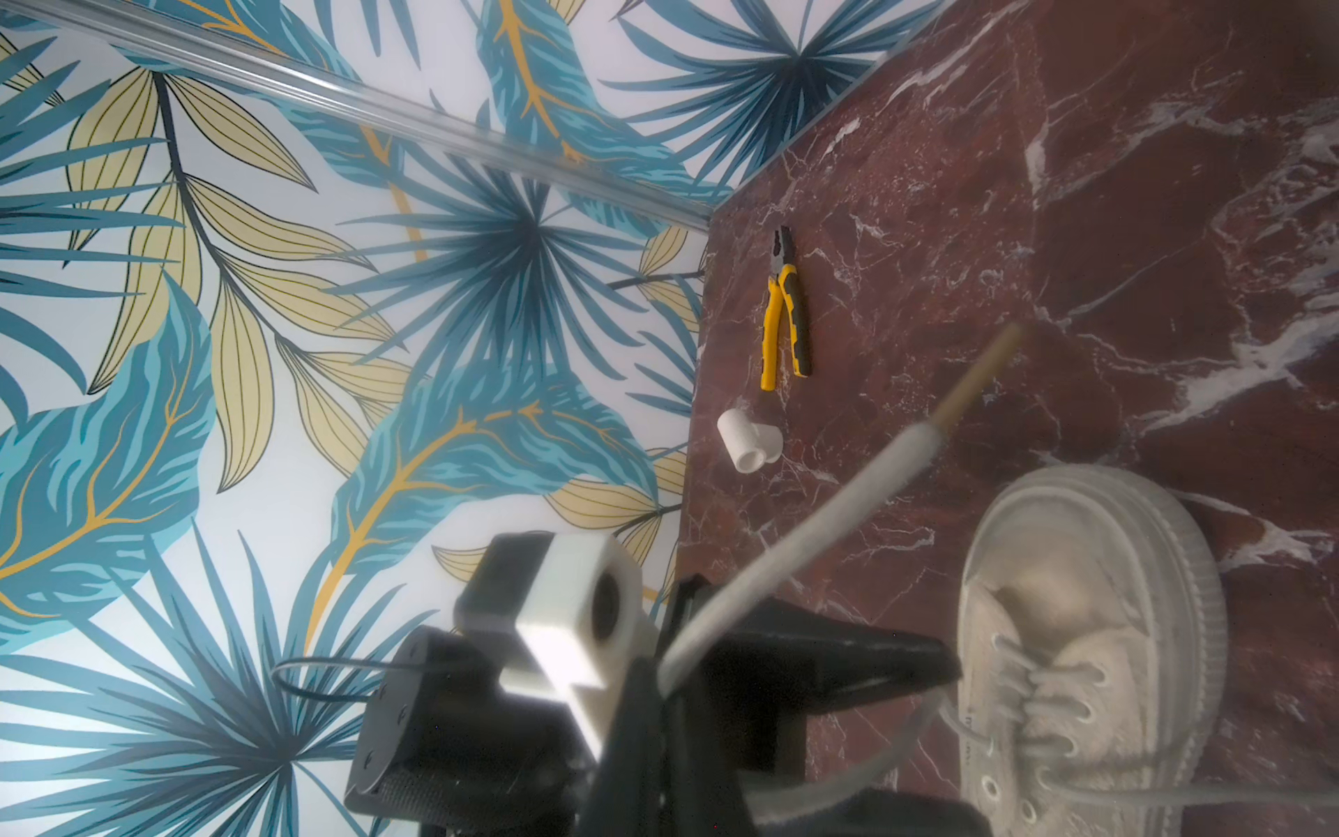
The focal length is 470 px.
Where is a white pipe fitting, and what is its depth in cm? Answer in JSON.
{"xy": [750, 440], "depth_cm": 48.3}
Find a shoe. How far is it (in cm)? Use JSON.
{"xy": [1090, 612], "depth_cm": 22.1}
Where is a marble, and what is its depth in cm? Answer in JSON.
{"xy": [1076, 172], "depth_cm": 28.2}
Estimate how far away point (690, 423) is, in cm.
71.6
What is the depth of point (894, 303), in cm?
39.4
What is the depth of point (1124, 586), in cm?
20.3
